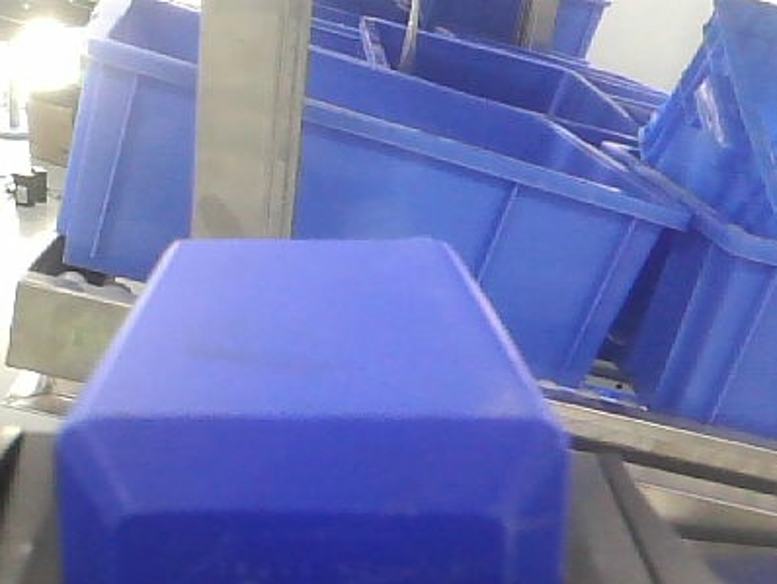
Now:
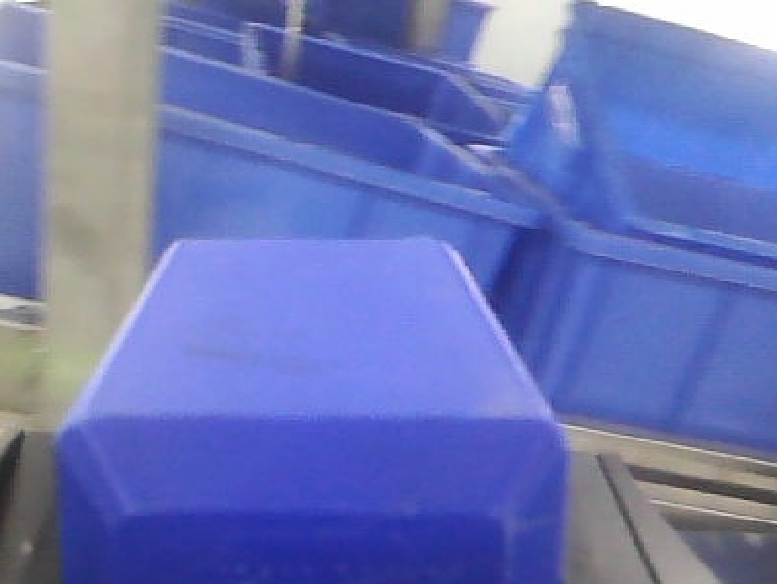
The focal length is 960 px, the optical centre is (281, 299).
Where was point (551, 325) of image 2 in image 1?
[696, 331]
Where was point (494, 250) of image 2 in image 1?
[641, 252]
